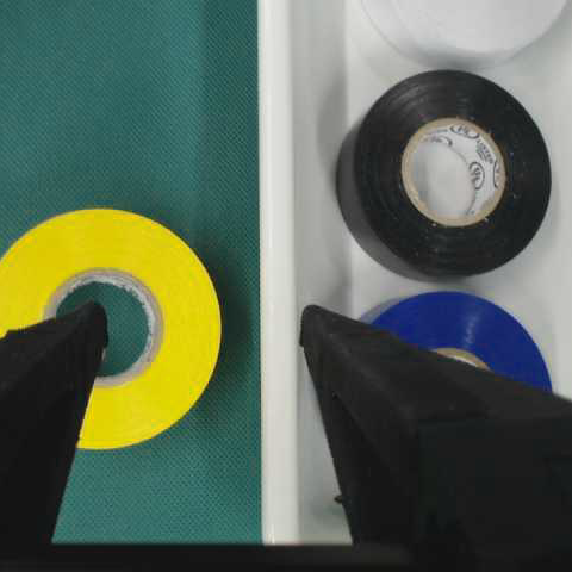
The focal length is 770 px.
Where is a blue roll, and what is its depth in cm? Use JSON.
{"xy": [466, 335], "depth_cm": 25.7}
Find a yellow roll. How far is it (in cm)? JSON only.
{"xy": [185, 327], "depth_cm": 24.4}
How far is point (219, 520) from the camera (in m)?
0.257
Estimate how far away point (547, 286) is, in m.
0.285
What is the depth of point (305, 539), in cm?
25.8
